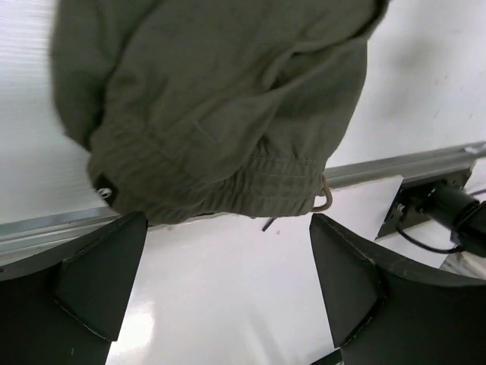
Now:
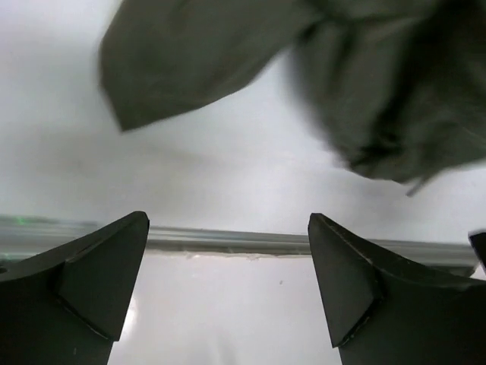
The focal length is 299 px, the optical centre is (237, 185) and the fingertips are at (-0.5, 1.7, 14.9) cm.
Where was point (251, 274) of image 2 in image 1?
[255, 237]
